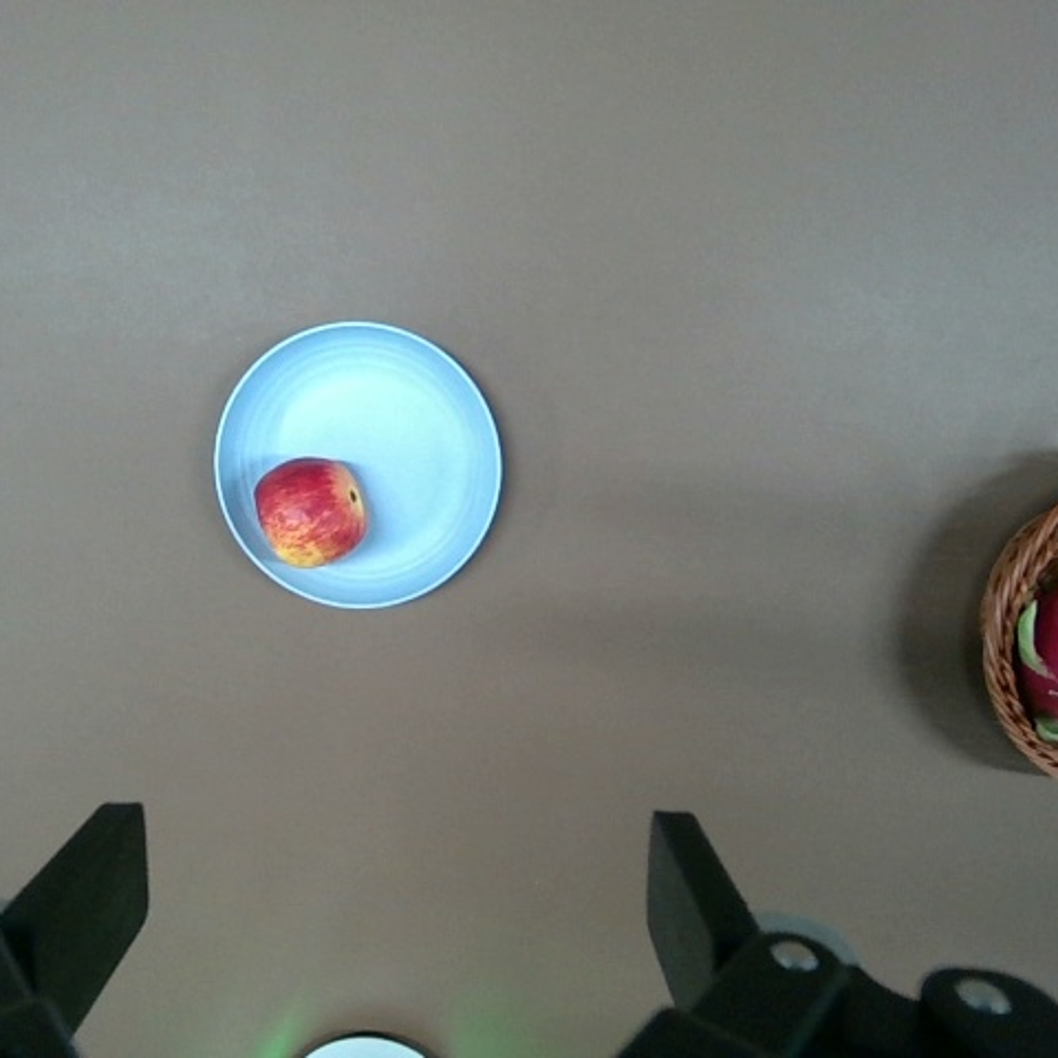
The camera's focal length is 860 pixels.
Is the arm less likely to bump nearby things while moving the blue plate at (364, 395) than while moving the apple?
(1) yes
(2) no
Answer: 2
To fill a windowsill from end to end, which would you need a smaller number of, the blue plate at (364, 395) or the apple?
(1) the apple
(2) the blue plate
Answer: 2
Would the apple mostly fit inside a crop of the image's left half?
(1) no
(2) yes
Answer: 2
